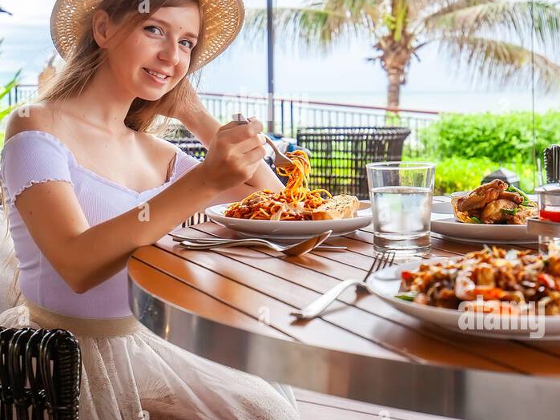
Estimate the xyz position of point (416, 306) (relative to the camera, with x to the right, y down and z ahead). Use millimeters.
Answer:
(136, 96, 865)

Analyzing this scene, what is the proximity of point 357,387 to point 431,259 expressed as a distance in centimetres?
47

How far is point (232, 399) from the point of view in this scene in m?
1.47

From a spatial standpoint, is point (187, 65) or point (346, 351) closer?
point (346, 351)

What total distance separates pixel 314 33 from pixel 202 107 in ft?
45.2

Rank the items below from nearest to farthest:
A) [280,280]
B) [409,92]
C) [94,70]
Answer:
[280,280] < [94,70] < [409,92]

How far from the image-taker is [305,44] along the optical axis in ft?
52.8

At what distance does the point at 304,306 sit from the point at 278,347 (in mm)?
161

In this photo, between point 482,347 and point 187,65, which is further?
point 187,65

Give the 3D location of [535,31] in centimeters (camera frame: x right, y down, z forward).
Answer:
(418, -291, 1383)

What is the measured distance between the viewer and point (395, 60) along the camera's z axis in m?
15.4

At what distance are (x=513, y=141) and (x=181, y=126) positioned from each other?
774 centimetres

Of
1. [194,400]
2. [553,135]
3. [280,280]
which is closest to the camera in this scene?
[280,280]

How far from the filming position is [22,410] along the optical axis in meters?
1.17

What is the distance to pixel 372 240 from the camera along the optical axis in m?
1.53

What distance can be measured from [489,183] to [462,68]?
49.6 feet

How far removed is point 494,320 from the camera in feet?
2.80

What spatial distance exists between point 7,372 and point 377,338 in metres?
0.54

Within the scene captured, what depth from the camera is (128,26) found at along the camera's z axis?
1661 mm

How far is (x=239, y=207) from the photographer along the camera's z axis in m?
1.63

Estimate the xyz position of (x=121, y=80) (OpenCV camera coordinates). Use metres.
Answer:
(-0.31, -0.25, 1.65)

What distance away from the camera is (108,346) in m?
1.52

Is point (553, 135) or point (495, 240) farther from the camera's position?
point (553, 135)
